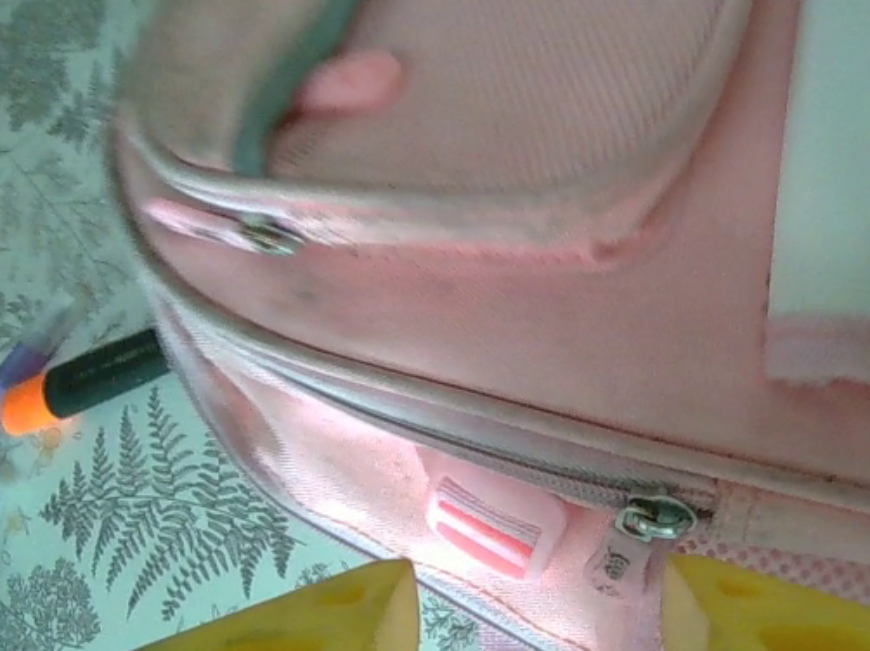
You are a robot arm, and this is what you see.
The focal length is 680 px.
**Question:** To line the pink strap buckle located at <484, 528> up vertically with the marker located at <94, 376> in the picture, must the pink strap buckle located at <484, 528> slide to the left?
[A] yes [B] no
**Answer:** A

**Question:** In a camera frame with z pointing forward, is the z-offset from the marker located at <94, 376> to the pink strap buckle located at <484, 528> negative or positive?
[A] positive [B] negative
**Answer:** B

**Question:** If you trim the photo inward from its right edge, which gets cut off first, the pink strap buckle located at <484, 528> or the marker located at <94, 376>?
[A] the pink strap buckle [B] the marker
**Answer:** A

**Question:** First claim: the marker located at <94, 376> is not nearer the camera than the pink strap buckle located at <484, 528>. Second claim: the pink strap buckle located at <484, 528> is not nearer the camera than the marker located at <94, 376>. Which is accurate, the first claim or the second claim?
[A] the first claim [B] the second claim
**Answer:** A

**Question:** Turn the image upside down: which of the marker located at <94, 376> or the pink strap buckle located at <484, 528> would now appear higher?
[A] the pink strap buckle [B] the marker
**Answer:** A

